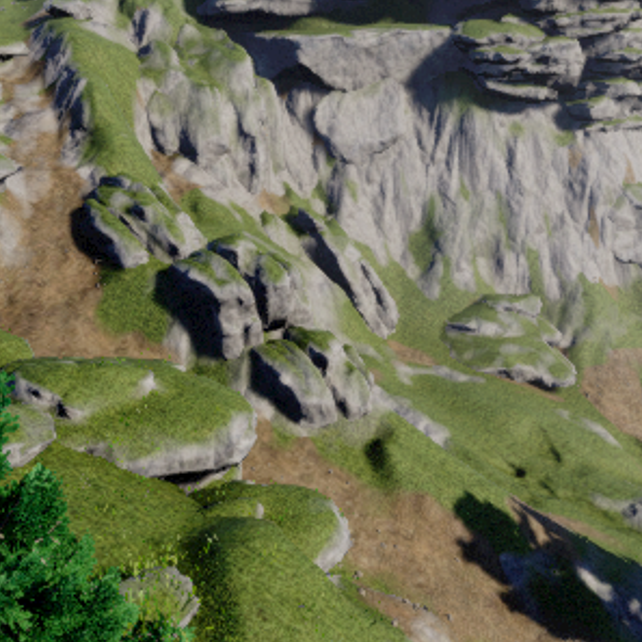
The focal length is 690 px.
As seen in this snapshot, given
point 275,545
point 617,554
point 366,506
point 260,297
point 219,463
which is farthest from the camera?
point 617,554

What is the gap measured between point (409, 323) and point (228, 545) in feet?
155

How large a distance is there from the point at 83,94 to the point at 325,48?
26467 mm

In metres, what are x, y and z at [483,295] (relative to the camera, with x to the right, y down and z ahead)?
(15.48, -2.97, 68.83)

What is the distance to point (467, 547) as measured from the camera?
3539 cm

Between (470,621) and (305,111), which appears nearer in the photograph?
(470,621)

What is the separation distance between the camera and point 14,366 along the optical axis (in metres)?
27.6

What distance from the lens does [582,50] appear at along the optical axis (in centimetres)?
7135

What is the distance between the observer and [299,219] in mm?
62048

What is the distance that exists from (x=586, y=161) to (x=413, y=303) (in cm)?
2450

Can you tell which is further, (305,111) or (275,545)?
(305,111)

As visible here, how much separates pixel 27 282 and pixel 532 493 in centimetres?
3355

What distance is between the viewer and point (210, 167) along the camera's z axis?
59017mm

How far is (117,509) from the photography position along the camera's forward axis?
2272 centimetres

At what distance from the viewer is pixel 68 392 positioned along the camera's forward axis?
2570cm

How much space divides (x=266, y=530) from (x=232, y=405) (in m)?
6.45

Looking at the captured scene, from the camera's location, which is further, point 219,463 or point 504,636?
point 504,636

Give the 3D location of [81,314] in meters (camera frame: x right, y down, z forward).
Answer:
(-13.87, -0.53, 39.01)

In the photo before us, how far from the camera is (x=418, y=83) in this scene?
7063 cm

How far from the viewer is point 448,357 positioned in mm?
64089

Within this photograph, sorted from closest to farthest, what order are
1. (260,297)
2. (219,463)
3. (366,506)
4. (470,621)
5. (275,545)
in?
(275,545) < (219,463) < (470,621) < (366,506) < (260,297)

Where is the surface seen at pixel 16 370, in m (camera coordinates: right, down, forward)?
(-11.84, 1.81, 26.32)

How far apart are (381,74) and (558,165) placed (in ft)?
68.1
